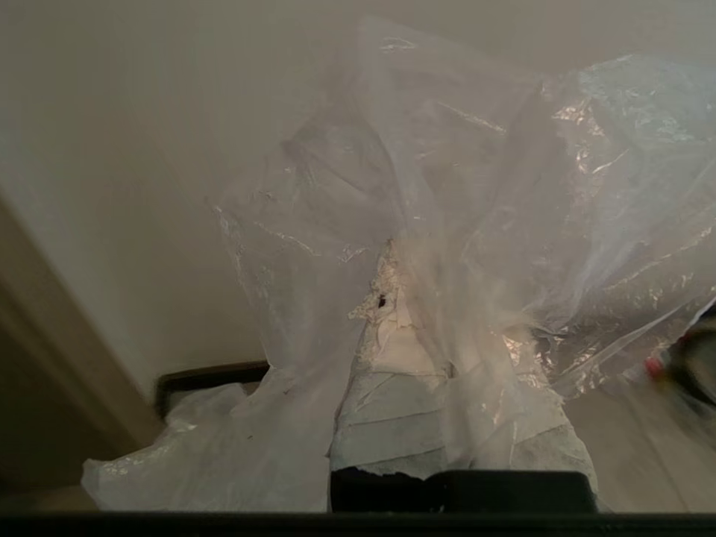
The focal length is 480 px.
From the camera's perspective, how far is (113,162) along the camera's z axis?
1.827ft

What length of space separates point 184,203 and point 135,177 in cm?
5.9

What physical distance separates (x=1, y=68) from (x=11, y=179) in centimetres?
13.8

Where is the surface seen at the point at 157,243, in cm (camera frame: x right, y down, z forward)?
(-25.7, -3.2, 64.0)

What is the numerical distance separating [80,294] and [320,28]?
1.557ft

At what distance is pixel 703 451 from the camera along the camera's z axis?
728 mm

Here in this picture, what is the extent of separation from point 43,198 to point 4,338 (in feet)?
0.56

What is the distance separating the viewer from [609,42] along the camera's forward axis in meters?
0.50

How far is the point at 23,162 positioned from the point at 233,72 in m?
0.25

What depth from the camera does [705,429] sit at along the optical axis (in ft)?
2.47

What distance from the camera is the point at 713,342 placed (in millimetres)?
779

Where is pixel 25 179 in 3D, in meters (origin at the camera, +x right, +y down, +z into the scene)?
(-0.372, -0.100, 0.567)

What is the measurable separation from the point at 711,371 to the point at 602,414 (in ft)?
0.64

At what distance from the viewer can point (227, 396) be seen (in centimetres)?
78.5

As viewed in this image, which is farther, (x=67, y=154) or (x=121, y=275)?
(x=121, y=275)

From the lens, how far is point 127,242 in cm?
64.2

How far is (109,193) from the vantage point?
587mm

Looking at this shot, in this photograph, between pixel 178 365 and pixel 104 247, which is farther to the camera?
pixel 178 365

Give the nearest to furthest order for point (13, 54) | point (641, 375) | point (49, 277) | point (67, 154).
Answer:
1. point (13, 54)
2. point (67, 154)
3. point (49, 277)
4. point (641, 375)

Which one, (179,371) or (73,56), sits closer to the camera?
(73,56)

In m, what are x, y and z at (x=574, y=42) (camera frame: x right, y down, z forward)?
(0.229, -0.239, 0.496)

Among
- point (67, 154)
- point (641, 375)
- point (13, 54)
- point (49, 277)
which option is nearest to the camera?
point (13, 54)

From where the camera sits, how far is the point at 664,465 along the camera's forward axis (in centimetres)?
71.9
